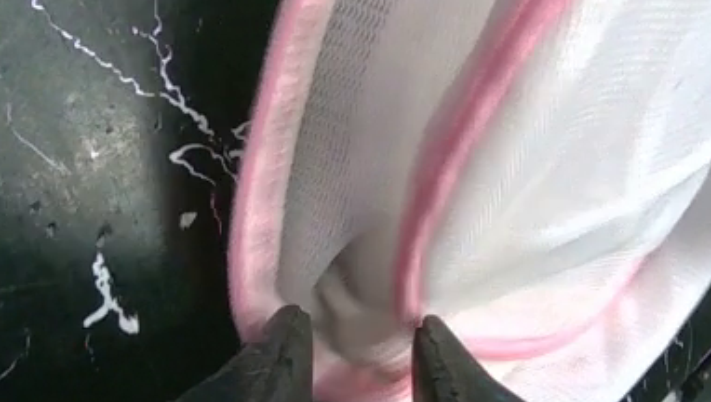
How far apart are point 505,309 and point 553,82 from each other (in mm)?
59

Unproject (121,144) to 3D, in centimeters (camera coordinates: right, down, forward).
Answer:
(-3.9, -1.0, 13.7)

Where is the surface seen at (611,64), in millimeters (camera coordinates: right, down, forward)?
(47, -25, 146)

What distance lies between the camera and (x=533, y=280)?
17.5 centimetres

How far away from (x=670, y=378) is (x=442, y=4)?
17.9cm

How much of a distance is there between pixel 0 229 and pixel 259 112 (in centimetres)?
4.5

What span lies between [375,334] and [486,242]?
0.090 feet

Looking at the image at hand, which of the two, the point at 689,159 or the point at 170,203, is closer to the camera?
the point at 170,203

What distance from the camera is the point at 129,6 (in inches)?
5.29

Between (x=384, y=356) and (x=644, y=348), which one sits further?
(x=644, y=348)

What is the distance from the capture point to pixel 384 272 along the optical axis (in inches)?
5.92

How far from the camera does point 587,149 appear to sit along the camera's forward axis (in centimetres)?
15.8

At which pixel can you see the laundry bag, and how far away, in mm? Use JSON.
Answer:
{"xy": [564, 93], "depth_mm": 142}

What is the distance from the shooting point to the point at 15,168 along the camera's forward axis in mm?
127

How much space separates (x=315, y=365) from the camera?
0.15 metres

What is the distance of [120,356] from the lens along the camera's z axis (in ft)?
0.47

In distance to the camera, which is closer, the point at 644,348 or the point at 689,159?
the point at 689,159

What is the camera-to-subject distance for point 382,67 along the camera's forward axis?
0.455 ft
